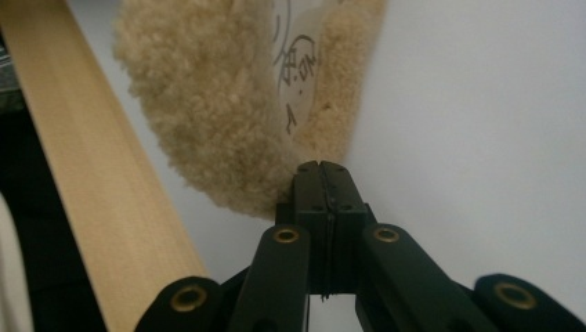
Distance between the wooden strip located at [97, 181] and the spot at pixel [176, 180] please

~4.7 centimetres

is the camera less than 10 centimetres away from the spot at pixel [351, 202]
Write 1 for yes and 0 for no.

1

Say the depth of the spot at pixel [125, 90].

~18.8 centimetres

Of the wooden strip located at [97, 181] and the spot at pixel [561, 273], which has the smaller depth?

the spot at pixel [561, 273]

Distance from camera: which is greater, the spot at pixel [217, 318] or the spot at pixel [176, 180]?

the spot at pixel [176, 180]

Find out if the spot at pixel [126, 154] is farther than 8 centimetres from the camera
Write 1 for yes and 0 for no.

1

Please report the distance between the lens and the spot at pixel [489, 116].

~17.8 centimetres

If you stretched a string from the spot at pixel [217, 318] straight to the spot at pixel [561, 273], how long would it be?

~16.9 centimetres

